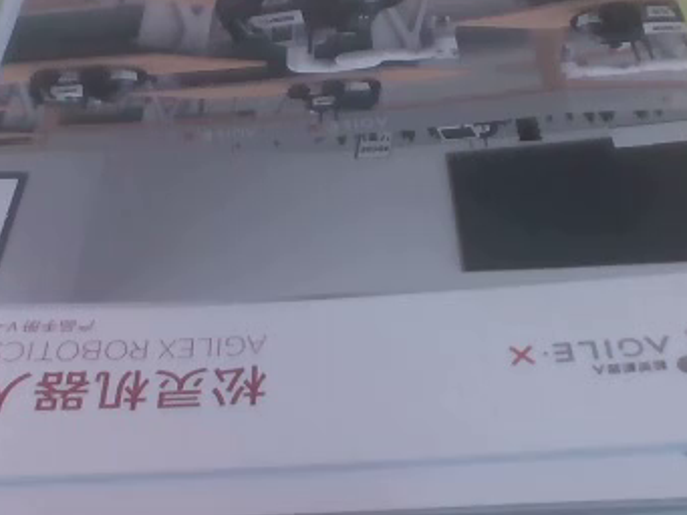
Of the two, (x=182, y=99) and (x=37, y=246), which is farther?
(x=182, y=99)

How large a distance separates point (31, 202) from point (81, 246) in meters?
0.03

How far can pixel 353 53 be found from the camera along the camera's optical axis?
15.03 inches

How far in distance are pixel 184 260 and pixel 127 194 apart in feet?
0.11

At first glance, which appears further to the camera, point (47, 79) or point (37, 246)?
point (47, 79)

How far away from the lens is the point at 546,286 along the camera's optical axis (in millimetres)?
299

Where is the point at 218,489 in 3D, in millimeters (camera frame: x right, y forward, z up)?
(-27, 261, -50)

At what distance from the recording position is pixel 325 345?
0.29 metres

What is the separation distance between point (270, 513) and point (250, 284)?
69 millimetres

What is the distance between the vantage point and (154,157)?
0.35 meters

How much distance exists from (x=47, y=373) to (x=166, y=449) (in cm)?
3.8

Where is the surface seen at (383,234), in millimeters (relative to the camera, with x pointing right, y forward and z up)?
(10, 316, 6)

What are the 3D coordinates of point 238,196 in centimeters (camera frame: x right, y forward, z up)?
(-2.9, 33.2, 1.7)

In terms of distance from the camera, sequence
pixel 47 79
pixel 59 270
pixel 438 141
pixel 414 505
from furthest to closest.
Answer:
pixel 47 79 → pixel 438 141 → pixel 59 270 → pixel 414 505

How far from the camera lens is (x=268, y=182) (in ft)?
1.10

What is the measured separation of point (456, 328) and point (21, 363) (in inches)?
4.07

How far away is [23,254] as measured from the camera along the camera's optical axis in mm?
317

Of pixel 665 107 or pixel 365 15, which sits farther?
pixel 365 15

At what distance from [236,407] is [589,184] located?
117 millimetres

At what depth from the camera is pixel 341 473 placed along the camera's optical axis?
0.863 ft

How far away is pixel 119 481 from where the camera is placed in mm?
263

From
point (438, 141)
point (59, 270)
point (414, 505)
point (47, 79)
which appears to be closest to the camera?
point (414, 505)

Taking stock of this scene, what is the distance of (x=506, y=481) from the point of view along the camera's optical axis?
26.0 cm
